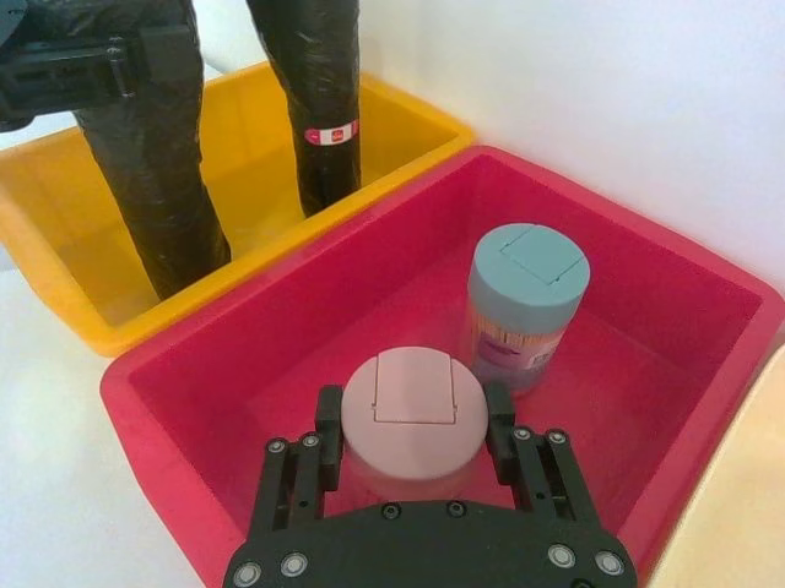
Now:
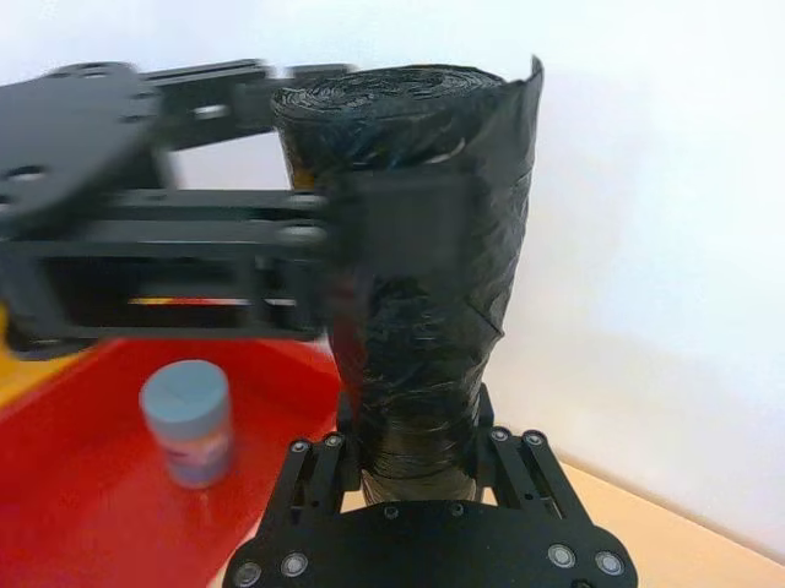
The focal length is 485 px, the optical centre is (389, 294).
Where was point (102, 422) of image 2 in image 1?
[376, 294]
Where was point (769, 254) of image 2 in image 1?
out of view
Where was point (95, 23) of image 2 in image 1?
out of view
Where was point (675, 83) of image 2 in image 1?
out of view
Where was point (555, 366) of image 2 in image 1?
out of view
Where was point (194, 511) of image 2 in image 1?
hidden
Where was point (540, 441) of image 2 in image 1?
on the gripper
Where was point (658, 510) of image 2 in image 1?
out of view
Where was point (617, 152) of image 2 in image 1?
out of view
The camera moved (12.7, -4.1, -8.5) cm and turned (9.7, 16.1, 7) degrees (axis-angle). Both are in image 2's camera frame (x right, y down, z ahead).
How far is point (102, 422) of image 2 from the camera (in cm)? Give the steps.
Same point in image 1: (376, 294)
Lens distortion: small
Corrected for the turn = (376, 294) rotated by (-9.7, -16.1, -7) degrees = (239, 390)
Parallax in x = 239 - 102 = 137 px
Pixels from centre = 239 - 389 = -150 px
Depth = (focal length * move right - pixels from centre * move ahead) / parallax = (485 * 12.7 - (-150) * (-8.5)) / 137 = (6159.5 - 1275) / 137 = 4884.5 / 137 = 35.7 cm
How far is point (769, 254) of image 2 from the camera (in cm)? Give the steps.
Same point in image 1: out of view, so can't triangulate
Estimated depth: about 19.9 cm
